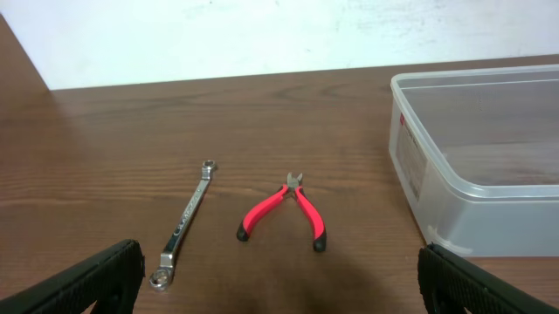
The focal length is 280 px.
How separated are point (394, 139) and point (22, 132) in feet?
2.01

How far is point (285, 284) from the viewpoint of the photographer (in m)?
0.25

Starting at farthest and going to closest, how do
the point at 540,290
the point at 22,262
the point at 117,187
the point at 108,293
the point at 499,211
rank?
the point at 117,187 > the point at 22,262 > the point at 540,290 > the point at 499,211 > the point at 108,293

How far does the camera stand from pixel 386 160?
36.3 centimetres

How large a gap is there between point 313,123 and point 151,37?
37.5 centimetres

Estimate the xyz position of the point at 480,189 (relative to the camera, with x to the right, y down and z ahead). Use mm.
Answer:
(138, 22, 195)

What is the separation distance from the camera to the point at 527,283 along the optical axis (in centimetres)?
23.2

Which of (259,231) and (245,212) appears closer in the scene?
(259,231)

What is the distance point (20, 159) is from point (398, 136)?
0.54 metres

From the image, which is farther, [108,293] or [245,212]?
[245,212]

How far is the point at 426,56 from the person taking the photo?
0.58 metres

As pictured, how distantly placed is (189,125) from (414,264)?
14.88 inches

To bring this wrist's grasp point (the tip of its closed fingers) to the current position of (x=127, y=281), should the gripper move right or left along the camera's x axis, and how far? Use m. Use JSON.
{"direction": "left", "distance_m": 0.047}

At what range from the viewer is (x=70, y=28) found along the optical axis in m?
0.55

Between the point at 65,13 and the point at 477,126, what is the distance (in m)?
0.72

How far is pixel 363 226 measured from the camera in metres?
0.29

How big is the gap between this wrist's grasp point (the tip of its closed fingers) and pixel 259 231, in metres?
0.20

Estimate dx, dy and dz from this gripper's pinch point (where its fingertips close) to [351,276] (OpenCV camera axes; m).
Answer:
(0.063, 0.071, 0.154)

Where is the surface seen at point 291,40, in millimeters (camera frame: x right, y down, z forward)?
(20, -233, 561)

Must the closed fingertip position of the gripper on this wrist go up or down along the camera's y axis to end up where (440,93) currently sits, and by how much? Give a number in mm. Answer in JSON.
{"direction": "up", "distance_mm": 108}

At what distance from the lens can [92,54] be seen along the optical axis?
0.58 metres

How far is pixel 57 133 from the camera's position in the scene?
1.583ft

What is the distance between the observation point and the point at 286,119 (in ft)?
1.51

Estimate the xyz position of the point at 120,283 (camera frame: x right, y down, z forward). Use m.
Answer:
(-0.048, 0.038, 0.083)

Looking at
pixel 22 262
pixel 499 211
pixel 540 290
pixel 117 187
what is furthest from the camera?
pixel 117 187

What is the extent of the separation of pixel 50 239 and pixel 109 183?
89 millimetres

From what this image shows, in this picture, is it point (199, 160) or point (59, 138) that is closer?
point (199, 160)
